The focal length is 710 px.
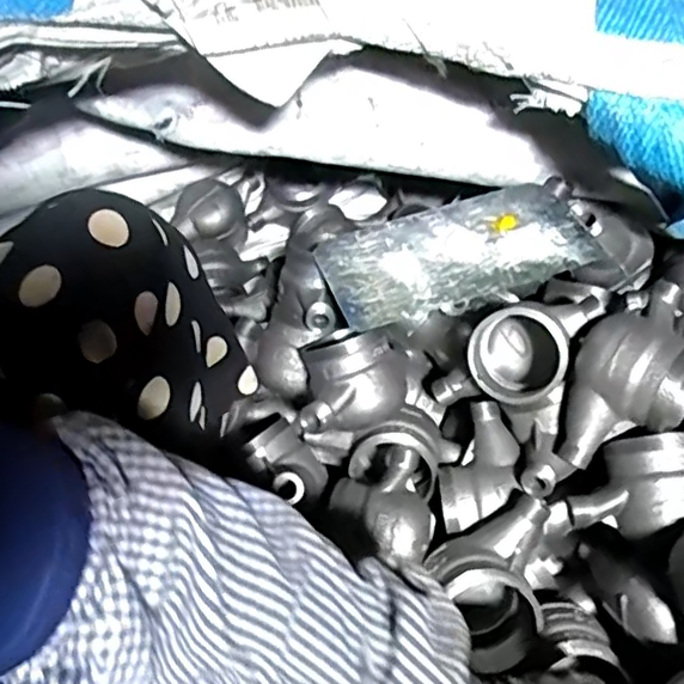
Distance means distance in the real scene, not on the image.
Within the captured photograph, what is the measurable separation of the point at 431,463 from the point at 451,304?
143mm

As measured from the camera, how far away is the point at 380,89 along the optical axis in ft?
2.027

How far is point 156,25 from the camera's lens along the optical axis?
469 millimetres

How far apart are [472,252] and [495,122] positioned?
0.130m

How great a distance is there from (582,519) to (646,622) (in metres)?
0.082

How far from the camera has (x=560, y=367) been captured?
590 millimetres

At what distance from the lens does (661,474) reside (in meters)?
0.533

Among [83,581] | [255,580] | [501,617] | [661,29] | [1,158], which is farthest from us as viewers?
[1,158]

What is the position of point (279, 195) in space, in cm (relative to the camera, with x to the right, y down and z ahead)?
(-8.0, -18.7, 88.7)

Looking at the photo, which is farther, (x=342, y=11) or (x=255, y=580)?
(x=342, y=11)

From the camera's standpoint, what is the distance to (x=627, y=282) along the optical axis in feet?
2.323

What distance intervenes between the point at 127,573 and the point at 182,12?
1.165 ft

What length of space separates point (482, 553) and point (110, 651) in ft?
1.150

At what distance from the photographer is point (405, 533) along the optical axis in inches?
22.42

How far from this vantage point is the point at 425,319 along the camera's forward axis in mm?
626

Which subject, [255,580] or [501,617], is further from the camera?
[501,617]

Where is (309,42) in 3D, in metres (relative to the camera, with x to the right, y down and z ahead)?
(-0.023, -0.212, 0.488)

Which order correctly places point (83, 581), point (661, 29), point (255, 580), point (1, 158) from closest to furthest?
point (83, 581) → point (255, 580) → point (661, 29) → point (1, 158)

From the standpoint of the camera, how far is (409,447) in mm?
625

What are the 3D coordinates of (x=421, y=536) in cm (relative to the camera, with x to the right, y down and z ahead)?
(6.4, 15.7, 58.1)

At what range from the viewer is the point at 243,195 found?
2.989 ft

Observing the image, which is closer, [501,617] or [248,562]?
[248,562]

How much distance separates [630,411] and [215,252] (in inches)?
19.62
